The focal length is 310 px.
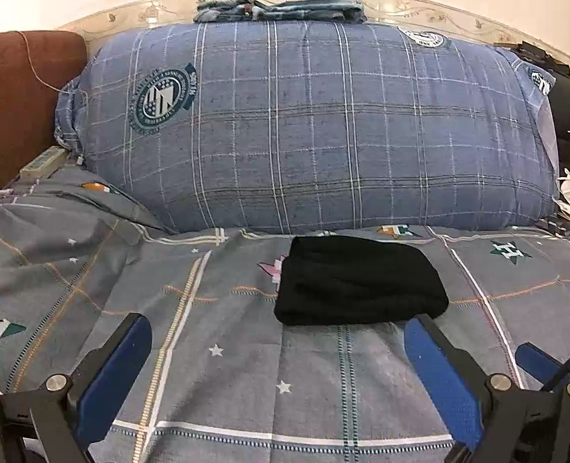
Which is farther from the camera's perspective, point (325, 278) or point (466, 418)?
point (325, 278)

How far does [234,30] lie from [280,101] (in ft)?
0.685

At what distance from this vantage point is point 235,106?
0.592 m

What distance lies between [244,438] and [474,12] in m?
1.264

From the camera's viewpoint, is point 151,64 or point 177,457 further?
point 151,64

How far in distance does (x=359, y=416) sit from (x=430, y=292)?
209 mm

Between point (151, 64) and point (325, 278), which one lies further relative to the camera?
point (151, 64)

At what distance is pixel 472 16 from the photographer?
713mm

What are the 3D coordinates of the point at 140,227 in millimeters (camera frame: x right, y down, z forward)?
(-288, -7, 569)

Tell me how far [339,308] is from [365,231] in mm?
315

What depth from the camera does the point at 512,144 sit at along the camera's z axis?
616 mm

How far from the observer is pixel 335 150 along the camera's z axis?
2.018ft

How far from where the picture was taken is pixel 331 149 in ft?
2.017

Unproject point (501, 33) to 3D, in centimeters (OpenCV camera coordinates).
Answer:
(78.3, -70.4, 72.7)

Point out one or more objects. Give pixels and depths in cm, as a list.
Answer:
- big blue plaid pillow [315,126]: 60.5 cm
- grey patterned bedspread [280,391]: 31.0 cm

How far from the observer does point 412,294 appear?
0.391 m

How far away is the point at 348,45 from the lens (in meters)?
0.582

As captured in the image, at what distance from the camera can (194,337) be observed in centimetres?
36.8
